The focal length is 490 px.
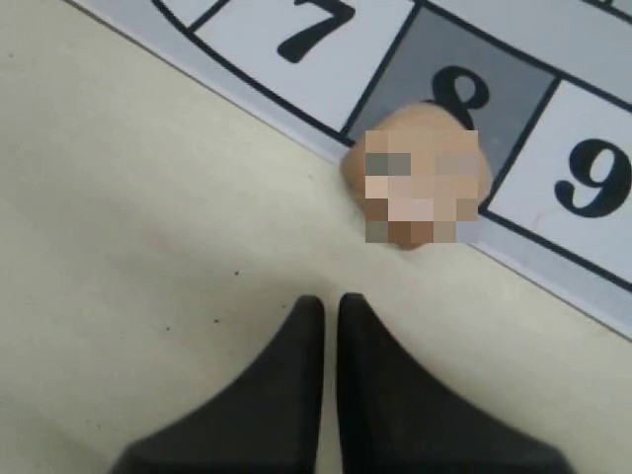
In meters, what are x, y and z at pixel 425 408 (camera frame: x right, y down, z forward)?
(0.015, 0.026, 0.068)

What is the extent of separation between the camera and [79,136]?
14.7 cm

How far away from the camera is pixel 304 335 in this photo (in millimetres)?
93

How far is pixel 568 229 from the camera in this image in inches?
5.52

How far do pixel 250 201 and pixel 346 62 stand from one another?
50 mm

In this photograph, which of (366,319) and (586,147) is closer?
(366,319)

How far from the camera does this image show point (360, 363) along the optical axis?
8.3 cm

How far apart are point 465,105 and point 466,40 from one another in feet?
0.063

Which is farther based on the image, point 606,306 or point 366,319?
point 606,306

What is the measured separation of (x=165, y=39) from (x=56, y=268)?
75 millimetres

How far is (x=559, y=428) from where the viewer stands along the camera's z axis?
13.8 cm

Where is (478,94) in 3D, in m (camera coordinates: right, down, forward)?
(0.048, -0.036, 0.143)

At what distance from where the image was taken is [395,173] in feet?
0.376

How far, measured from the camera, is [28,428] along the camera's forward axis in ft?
0.468

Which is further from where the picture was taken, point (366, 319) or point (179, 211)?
point (179, 211)

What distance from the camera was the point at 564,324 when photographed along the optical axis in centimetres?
13.9

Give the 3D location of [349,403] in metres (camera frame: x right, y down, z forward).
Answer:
(0.007, 0.036, 0.094)

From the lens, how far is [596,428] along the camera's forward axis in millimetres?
137

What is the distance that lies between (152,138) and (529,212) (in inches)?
4.44

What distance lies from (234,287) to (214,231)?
0.018 m
